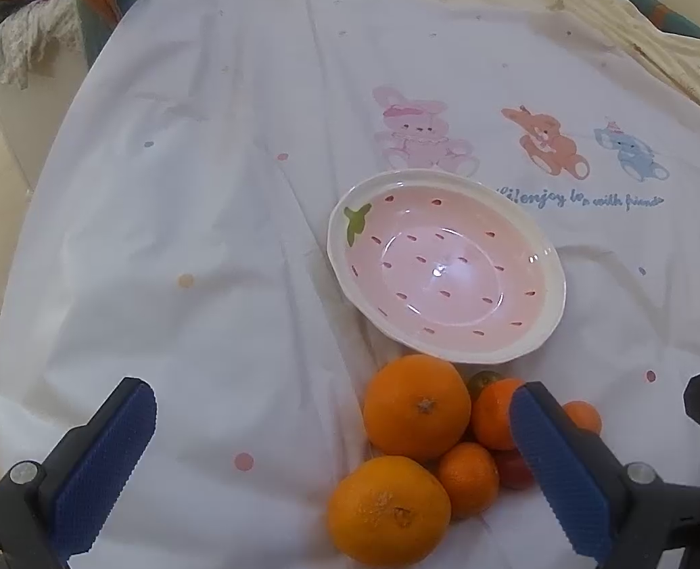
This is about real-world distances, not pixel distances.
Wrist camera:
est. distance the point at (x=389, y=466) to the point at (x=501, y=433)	68 millimetres
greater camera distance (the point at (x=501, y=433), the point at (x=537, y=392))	the point at (x=501, y=433)
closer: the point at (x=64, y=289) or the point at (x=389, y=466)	the point at (x=389, y=466)
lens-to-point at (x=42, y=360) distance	222 millimetres
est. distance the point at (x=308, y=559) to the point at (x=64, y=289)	242 millimetres
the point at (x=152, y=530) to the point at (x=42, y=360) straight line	139 millimetres
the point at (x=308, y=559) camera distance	187 millimetres
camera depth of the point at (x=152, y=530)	171 millimetres
